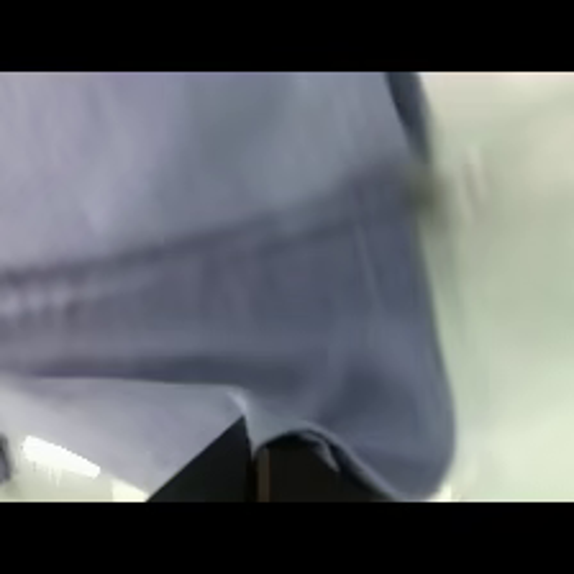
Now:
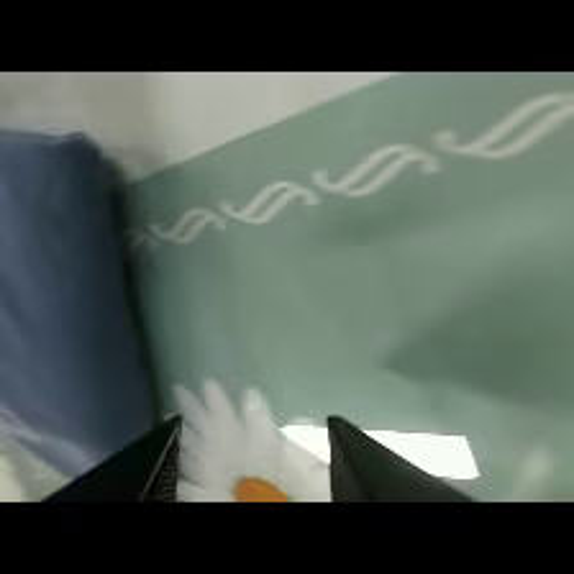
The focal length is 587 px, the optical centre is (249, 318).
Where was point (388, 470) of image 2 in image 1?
on the gripper
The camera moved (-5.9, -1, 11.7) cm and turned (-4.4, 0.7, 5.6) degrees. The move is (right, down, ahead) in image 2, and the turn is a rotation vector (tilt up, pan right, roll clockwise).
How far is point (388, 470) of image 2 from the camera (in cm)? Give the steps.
In image 1: it moves with the camera, so can't triangulate
Depth ~ 15.0 cm
